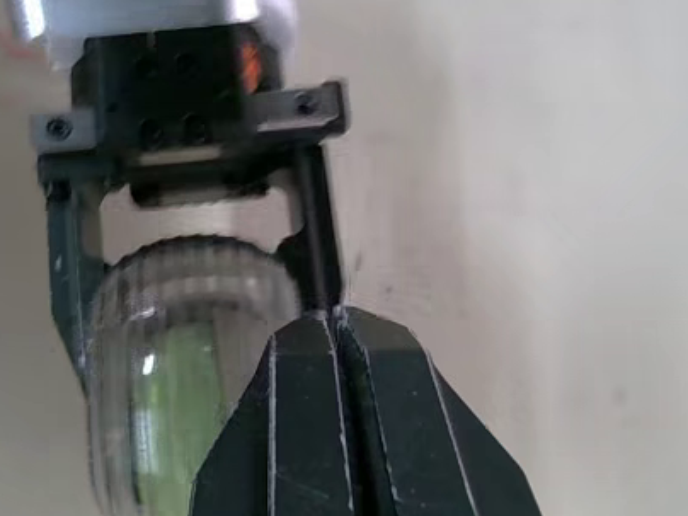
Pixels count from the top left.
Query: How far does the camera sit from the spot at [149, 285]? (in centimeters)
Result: Estimated at 13.7cm.
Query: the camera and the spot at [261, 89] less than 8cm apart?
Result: No.
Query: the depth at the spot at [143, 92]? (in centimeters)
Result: About 14.6cm.
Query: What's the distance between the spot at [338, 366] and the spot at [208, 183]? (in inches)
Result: The distance is about 4.6in.
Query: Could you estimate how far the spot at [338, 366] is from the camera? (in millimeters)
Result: Roughly 75mm from the viewpoint.
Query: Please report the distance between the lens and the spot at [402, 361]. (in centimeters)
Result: It's 7.4cm away.
